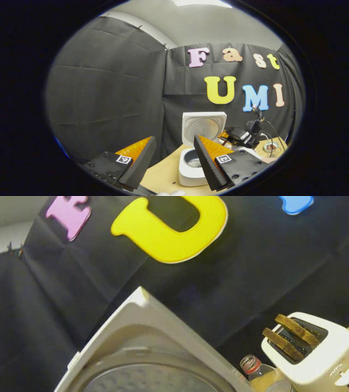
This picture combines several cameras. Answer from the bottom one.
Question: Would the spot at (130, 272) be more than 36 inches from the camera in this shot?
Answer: No.

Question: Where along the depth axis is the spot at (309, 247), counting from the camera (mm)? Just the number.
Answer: 430

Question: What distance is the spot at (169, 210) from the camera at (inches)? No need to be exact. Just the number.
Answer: 22

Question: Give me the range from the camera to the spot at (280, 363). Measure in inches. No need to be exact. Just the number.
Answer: 11

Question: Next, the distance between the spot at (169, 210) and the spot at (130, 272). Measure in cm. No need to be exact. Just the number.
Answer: 25

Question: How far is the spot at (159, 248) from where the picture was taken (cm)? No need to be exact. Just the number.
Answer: 58

